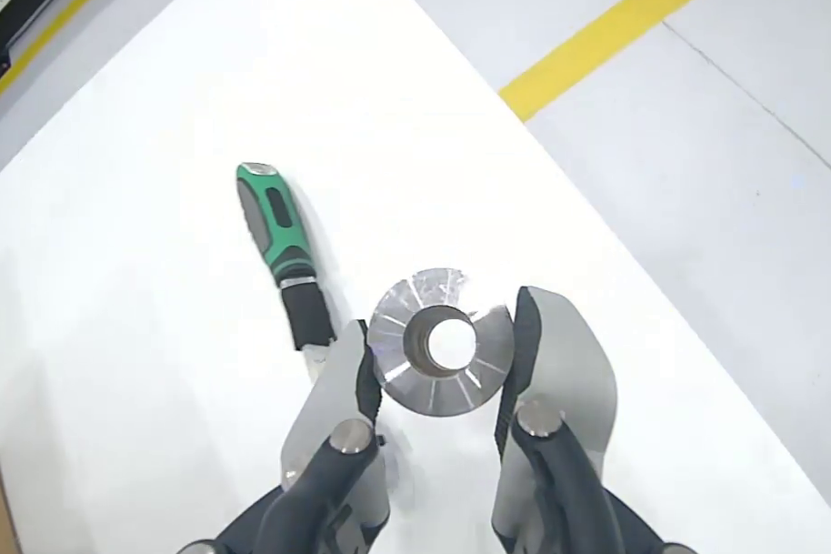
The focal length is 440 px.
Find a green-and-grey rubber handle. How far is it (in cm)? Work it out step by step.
Location: (266, 199)
Edges: (264, 261), (308, 245)
Apparent span = sqrt((308 - 264)^2 + (261 - 245)^2) = 47 px
Physical span ≈ 2.3 cm
Distance = focal length * physical span / apparent span = 440 * 2.3 / 47 = 21.5 cm
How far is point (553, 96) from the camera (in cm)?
88.2
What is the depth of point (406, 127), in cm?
25.4
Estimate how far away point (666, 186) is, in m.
0.775
